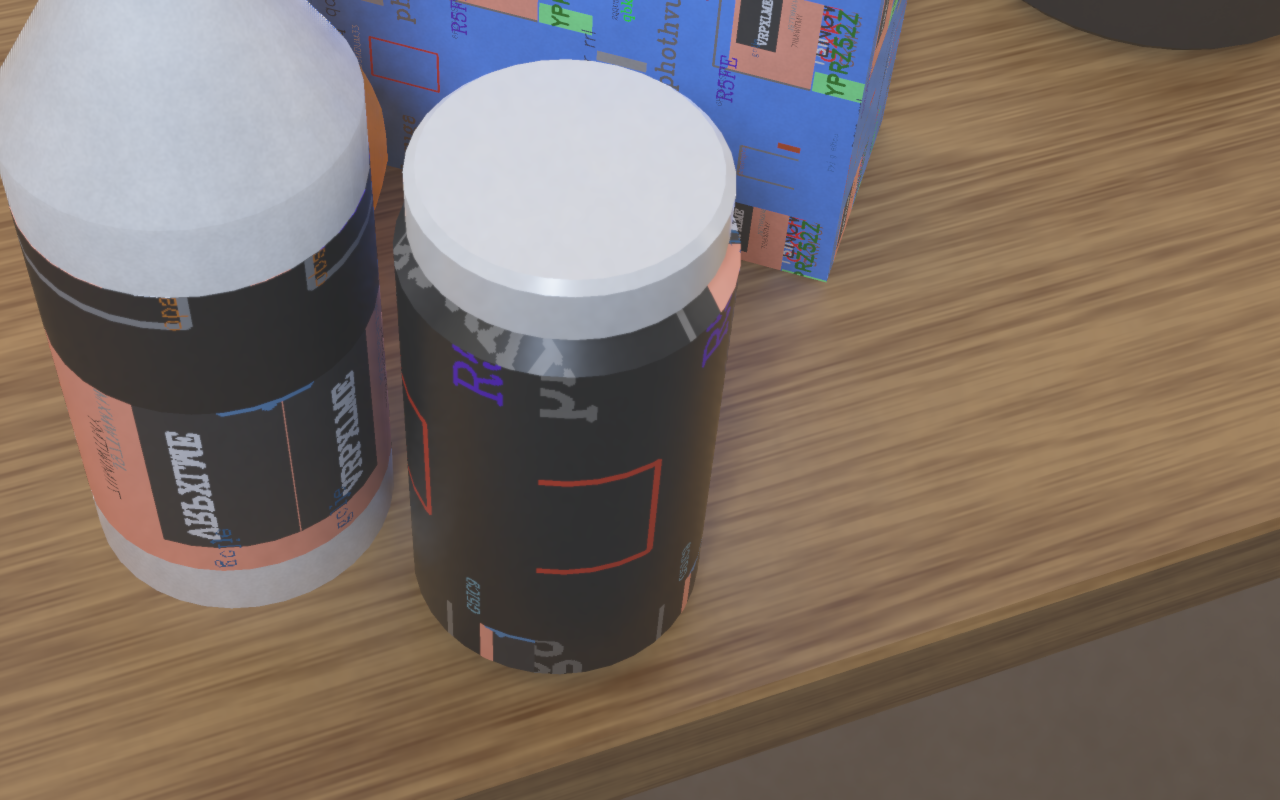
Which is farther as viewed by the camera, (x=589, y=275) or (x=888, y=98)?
(x=888, y=98)

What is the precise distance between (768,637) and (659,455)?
8.2 cm

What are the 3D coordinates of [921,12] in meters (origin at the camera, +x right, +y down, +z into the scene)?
(0.082, -0.113, 0.561)

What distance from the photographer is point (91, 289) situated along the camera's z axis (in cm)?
34.4

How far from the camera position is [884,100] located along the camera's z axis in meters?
0.517

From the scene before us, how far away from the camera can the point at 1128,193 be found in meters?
0.519

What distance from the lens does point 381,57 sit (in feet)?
1.574

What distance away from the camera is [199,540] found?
40.2cm

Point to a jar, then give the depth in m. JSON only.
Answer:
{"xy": [563, 357], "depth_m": 0.331}

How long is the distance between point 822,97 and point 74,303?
0.595 ft

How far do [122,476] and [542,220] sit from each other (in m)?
0.120

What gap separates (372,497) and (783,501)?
9.6 cm

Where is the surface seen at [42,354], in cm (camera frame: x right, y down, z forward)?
(-14.4, -1.1, 46.4)

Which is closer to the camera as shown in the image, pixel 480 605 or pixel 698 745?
pixel 480 605

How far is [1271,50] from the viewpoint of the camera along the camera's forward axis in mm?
559

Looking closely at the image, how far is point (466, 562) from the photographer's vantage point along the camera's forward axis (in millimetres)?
386

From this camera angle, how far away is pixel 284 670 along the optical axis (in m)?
0.413

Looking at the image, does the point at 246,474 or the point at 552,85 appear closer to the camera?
the point at 552,85
